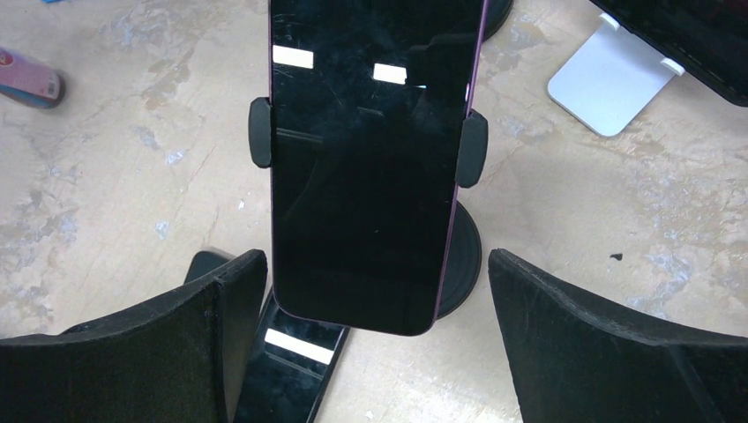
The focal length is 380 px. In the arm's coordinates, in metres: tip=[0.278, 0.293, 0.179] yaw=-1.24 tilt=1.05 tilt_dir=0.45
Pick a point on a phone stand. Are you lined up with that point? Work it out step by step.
Phone stand: at (466, 251)
Where the gripper would land if lowered vertically: (376, 256)
Error right in the image ≈ 0.035 m
Error up in the image ≈ 0.010 m
Image right, in the arm's axes = (cos(yaw), sin(yaw)) = (cos(-1.24), sin(-1.24)) = (0.325, -0.946)
Image up, in the arm's axes = (-sin(yaw), cos(yaw)) = (0.946, 0.325)
Move = error right · image right + error up · image up = 0.035 · (0.325, -0.946) + 0.010 · (0.946, 0.325) = (0.021, -0.030) m
Target = tip + move = (0.278, 0.293) + (0.021, -0.030) = (0.299, 0.263) m
Length of the move = √(0.021² + (-0.030)²) = 0.037 m
Lined up (within 0.02 m)? 0.037 ≥ 0.02, so no
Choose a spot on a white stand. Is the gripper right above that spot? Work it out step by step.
White stand: at (617, 72)
Where the gripper would land if lowered vertically: (376, 256)
Error right in the image ≈ 0.153 m
Error up in the image ≈ 0.145 m
Image right, in the arm's axes = (cos(yaw), sin(yaw)) = (cos(-1.24), sin(-1.24)) = (0.325, -0.946)
Image up, in the arm's axes = (-sin(yaw), cos(yaw)) = (0.946, 0.325)
Move = error right · image right + error up · image up = 0.153 · (0.325, -0.946) + 0.145 · (0.946, 0.325) = (0.187, -0.098) m
Target = tip + move = (0.278, 0.293) + (0.187, -0.098) = (0.465, 0.195) m
Length of the move = √(0.187² + (-0.098)²) = 0.211 m
Lined up (within 0.02 m)? 0.211 ≥ 0.02, so no
